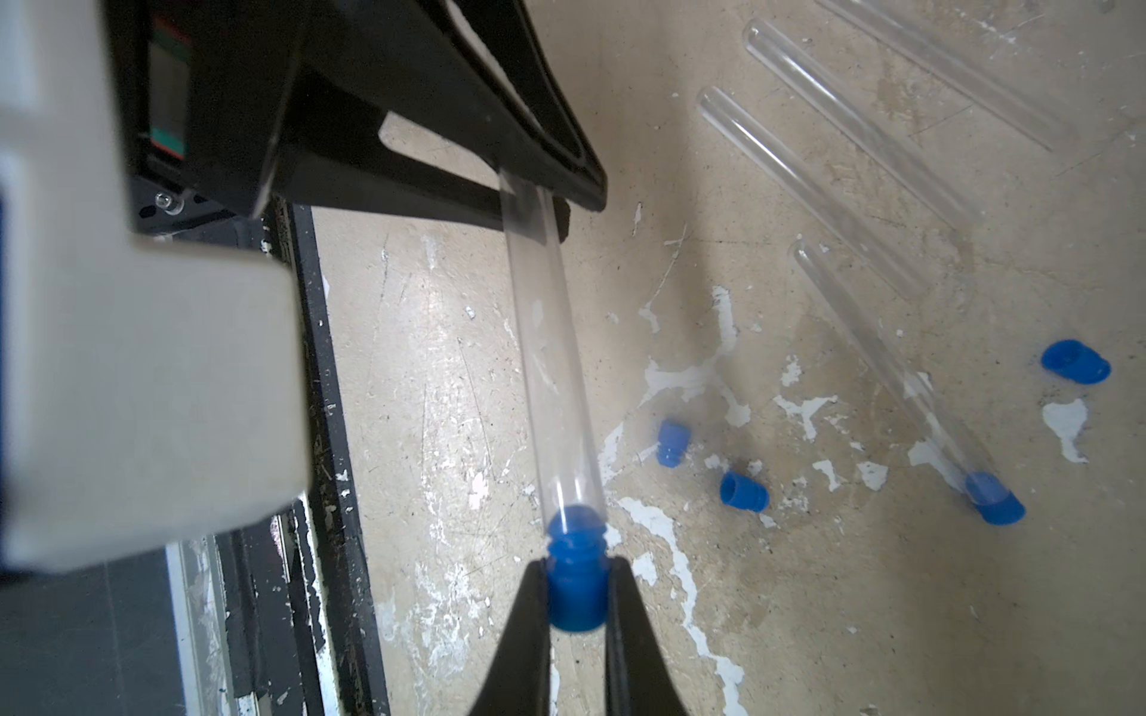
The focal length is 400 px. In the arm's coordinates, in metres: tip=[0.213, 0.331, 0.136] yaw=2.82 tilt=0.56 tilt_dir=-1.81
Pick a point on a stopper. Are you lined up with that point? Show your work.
Stopper: pixel (578, 598)
Spot straight below the gripper: (573, 585)
Offset right in the image: about 0.001 m
Offset up in the image: about 0.003 m
Image right, in the arm's axes = (cos(yaw), sin(yaw)) = (cos(2.82), sin(2.82)) = (-0.949, 0.316)
Image up, in the arm's axes = (-sin(yaw), cos(yaw)) = (-0.316, -0.949)
Move = offset right * image right + offset up * image up = 0.001 * (-0.949, 0.316) + 0.003 * (-0.316, -0.949) = (-0.002, -0.003) m
Goal = tip + move = (0.213, 0.331) + (-0.002, -0.003) = (0.211, 0.328) m
Length of the move = sqrt((-0.002)^2 + (-0.003)^2) = 0.004 m
Lined up (within 0.02 m)? 0.004 < 0.02, so yes
